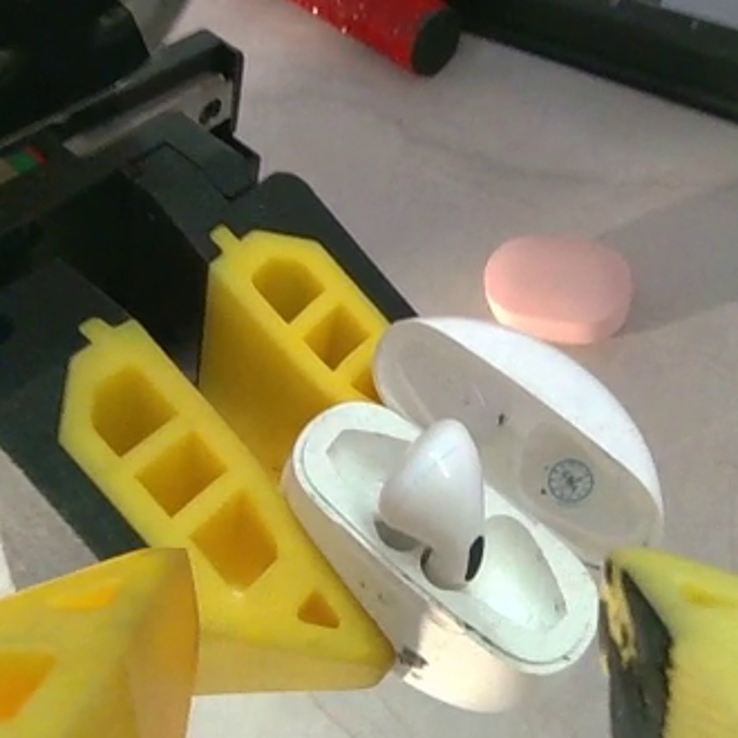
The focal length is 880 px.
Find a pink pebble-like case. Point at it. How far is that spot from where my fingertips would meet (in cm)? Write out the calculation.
Where the fingertips would meet: at (397, 596), depth: about 9.3 cm
Pink pebble-like case: at (557, 287), depth: about 35.3 cm
Ahead = object depth - fingertip depth = 35.3 - 9.3 = 26.0 cm
Right of the fingertips: about 6.9 cm
Down from the fingertips: about -2.6 cm
Straight-line distance = sqrt(ahead^2 + right^2 + down^2) = sqrt(26.0^2 + 6.9^2 + (-2.6)^2) = 27.0 cm
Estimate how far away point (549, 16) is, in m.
0.430
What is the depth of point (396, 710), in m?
0.305
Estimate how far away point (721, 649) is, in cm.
6.7
